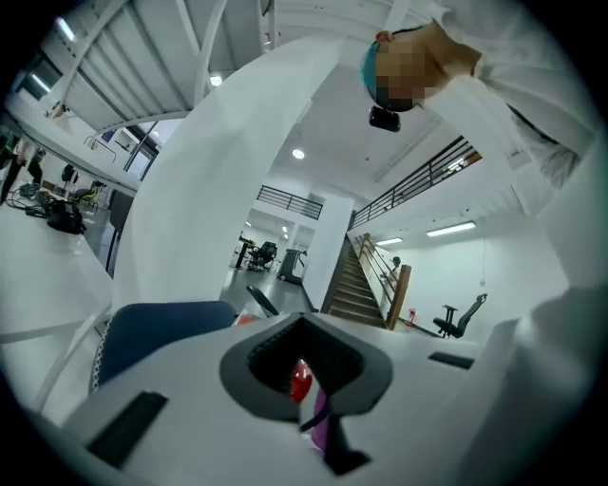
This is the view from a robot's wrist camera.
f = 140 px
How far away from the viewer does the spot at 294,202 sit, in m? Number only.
5.712
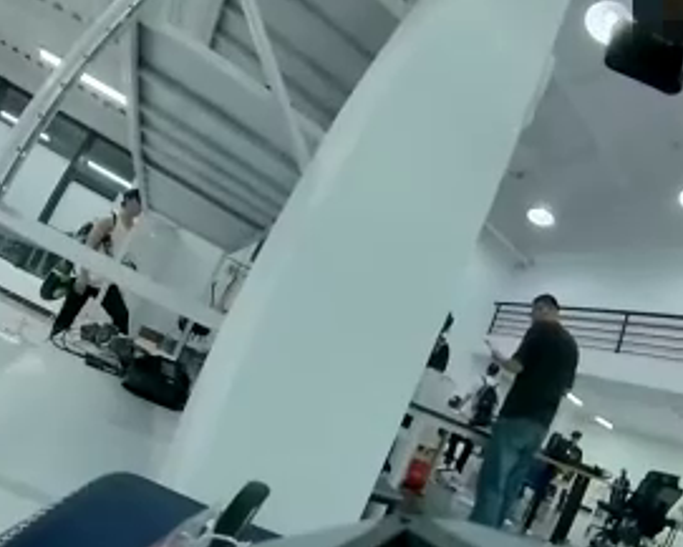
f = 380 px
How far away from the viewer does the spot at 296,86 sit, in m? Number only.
1.272
